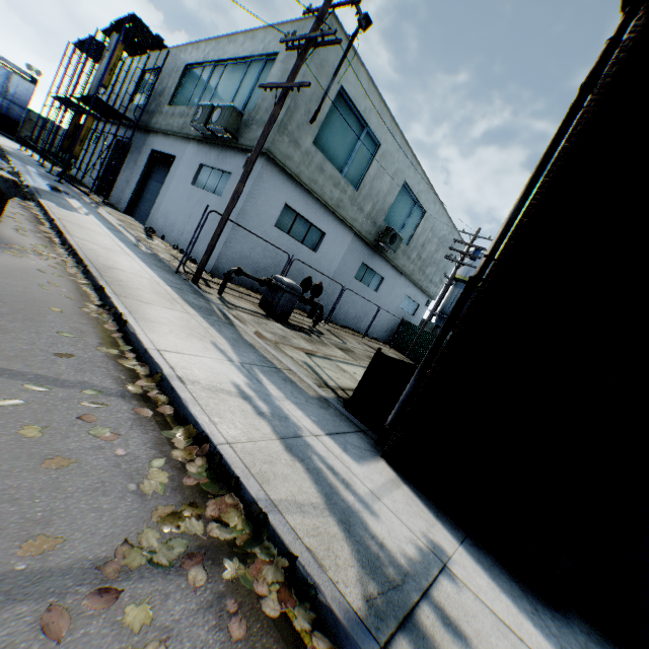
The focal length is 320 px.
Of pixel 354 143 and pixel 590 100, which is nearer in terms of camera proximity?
pixel 590 100

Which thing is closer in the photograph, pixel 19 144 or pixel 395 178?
pixel 395 178

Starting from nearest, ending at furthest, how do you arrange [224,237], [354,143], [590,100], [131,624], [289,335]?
[131,624], [590,100], [289,335], [224,237], [354,143]

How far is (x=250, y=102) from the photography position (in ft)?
43.5

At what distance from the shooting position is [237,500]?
2.63 m

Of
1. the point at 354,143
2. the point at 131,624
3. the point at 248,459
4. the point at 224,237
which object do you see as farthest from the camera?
the point at 354,143

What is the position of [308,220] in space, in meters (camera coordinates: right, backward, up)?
(-0.70, -14.50, 4.64)

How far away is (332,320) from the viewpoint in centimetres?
1877

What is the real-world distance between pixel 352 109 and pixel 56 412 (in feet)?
48.5

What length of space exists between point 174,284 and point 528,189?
7.60 metres

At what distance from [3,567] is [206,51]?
2161 cm

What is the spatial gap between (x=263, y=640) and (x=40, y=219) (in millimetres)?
10553

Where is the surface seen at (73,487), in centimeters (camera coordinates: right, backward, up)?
(-165, -213, -107)

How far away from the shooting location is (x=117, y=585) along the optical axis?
5.72 ft

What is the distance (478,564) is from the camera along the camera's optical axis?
3268 mm

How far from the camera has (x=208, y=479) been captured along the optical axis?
276cm

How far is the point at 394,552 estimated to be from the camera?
2.81 meters

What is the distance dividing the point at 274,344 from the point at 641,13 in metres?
7.44

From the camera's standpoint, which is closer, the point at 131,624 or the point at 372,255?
the point at 131,624

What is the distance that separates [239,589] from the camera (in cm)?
205

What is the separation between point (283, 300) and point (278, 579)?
30.8 feet

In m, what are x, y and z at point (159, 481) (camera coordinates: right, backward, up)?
(-1.27, -2.50, -1.21)

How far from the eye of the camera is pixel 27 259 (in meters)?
5.43
